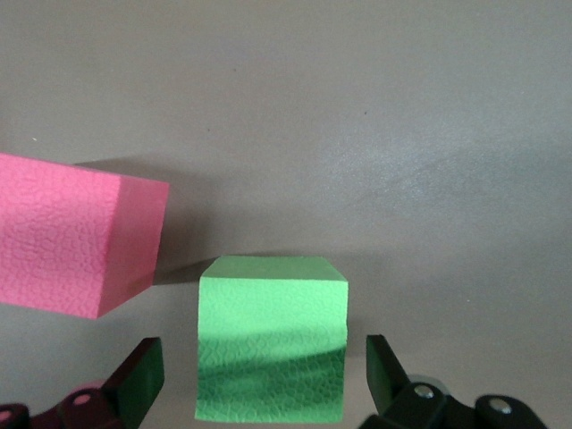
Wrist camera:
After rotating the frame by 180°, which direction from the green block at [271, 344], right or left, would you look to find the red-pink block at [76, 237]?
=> right
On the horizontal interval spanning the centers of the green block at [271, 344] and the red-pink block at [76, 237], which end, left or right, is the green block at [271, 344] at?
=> right
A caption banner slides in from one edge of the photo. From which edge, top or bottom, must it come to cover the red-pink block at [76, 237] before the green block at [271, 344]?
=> top
